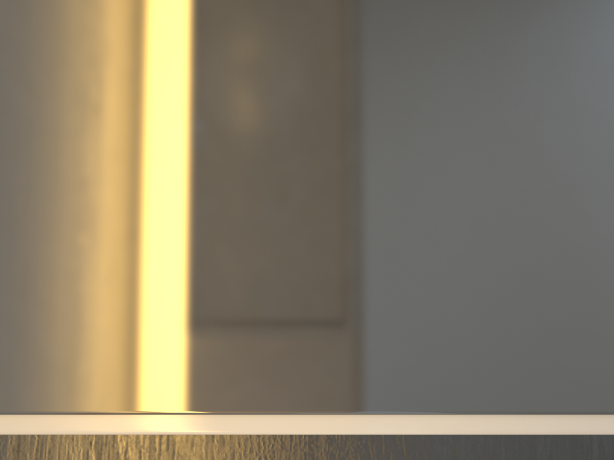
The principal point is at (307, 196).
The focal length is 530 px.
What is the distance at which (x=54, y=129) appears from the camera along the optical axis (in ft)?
0.82

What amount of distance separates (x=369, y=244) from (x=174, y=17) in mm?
141

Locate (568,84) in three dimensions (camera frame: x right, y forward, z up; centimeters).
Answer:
(12, 25, 5)

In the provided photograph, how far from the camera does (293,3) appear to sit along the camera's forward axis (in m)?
0.25

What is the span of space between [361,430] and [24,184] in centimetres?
19

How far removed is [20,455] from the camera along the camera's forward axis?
24 cm

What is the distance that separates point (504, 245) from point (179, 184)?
0.50 ft

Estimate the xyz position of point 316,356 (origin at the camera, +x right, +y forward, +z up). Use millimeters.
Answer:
(4, 241, -73)

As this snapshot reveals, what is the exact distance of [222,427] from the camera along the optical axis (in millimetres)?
242

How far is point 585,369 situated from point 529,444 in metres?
0.04

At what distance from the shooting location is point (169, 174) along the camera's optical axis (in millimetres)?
247

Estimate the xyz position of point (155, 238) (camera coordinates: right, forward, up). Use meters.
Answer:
(-0.07, 0.25, -0.02)

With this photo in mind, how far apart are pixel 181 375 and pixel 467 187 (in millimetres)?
157

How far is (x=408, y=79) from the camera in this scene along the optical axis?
25 cm

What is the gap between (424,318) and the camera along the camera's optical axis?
0.24 m

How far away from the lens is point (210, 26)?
25cm

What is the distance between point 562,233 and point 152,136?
0.20m

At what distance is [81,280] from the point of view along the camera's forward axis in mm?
244
